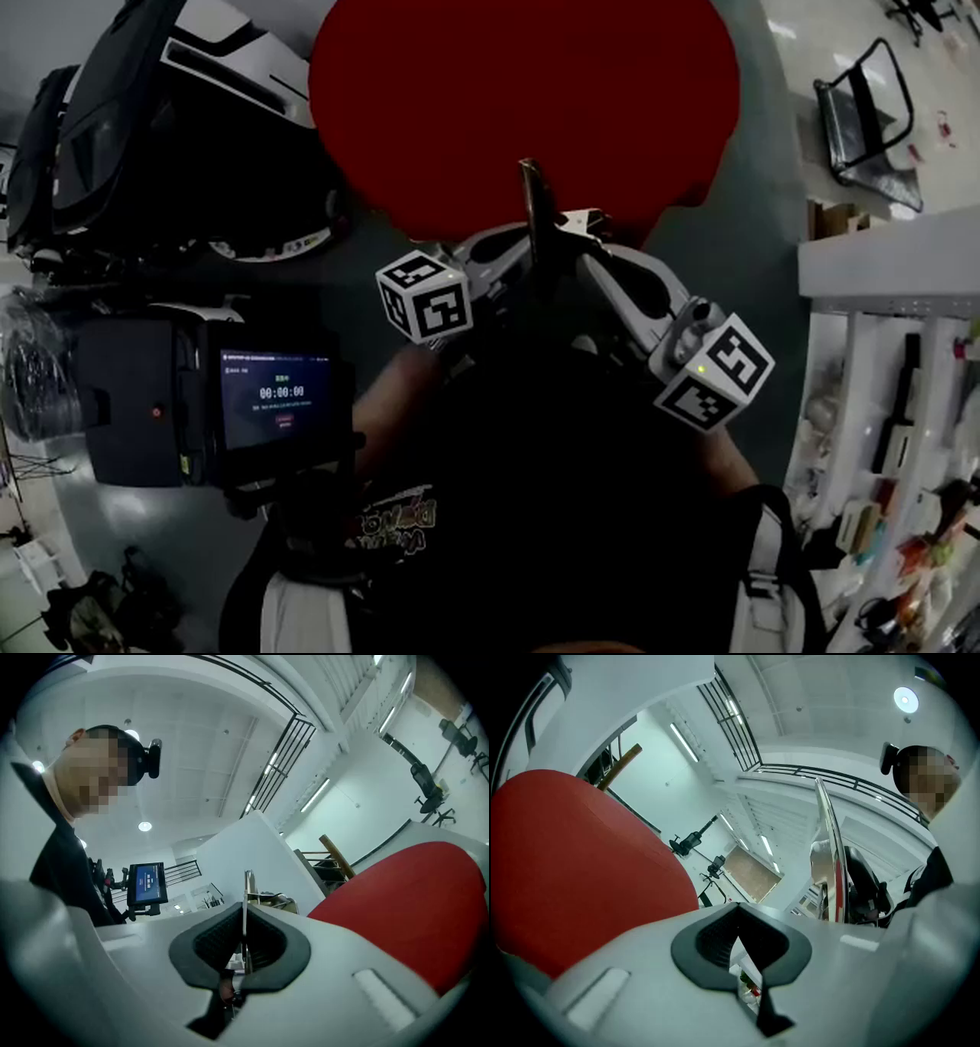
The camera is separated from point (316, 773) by 245 cm.
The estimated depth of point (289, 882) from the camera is 137 cm.
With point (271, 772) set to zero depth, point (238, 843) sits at -110 cm.
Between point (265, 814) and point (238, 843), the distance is 191 cm.
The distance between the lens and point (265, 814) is 354 cm.
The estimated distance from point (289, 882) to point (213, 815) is 678 cm.
